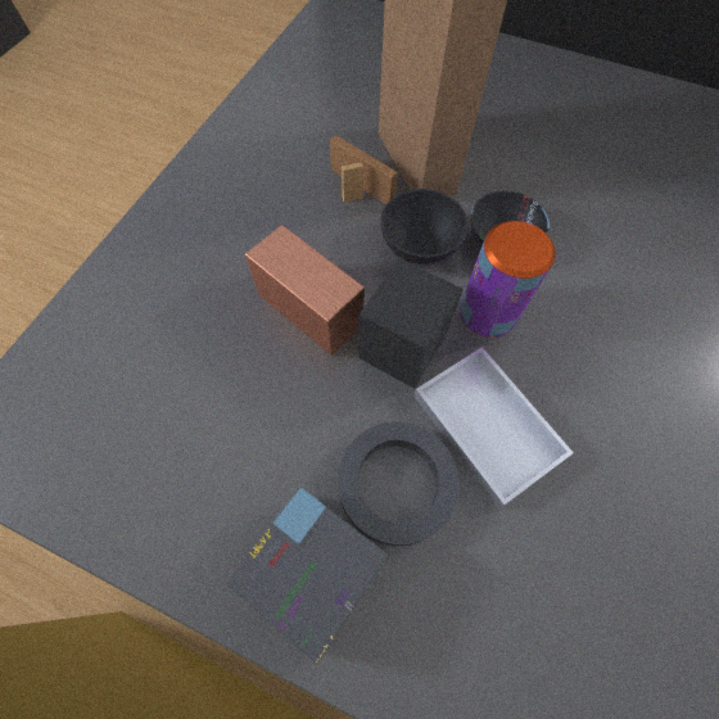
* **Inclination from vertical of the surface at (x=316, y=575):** 90°
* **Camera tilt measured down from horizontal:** 65°
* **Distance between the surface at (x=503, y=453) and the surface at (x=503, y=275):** 0.18 m
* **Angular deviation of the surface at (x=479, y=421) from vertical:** 90°
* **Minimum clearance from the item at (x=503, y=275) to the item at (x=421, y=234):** 0.04 m
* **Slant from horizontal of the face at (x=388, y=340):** 90°
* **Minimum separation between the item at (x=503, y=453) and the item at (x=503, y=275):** 0.02 m
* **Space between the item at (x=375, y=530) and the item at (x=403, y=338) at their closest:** 0.05 m
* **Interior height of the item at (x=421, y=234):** 0.04 m
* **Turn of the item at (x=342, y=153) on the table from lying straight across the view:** 40°
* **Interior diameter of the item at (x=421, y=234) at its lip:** 0.10 m
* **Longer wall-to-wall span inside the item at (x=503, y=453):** 0.13 m
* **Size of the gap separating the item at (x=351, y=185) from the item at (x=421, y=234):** 0.06 m
